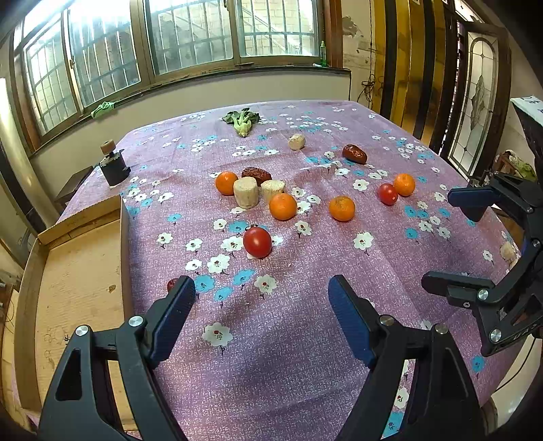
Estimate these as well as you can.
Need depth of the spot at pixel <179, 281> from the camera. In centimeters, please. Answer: Close to 10.2 cm.
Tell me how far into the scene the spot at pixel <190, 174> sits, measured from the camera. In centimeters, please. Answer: Approximately 34.5 cm.
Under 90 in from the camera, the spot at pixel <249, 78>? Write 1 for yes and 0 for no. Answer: 1
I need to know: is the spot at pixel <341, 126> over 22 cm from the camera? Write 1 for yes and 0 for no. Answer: 1
